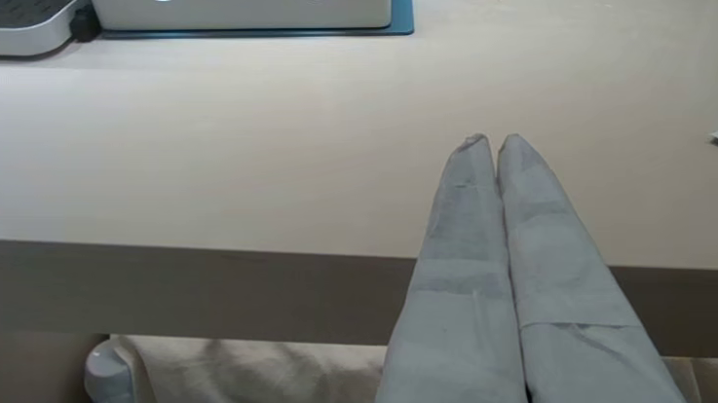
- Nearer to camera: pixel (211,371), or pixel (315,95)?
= pixel (315,95)
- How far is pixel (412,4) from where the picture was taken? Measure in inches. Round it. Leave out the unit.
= 26
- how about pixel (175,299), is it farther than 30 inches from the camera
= No.
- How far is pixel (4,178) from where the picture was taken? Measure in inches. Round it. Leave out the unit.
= 19
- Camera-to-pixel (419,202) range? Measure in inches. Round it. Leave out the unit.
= 17
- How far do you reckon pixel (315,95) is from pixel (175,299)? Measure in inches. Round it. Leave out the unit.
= 8
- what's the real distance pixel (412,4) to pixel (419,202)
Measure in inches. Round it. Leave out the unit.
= 13
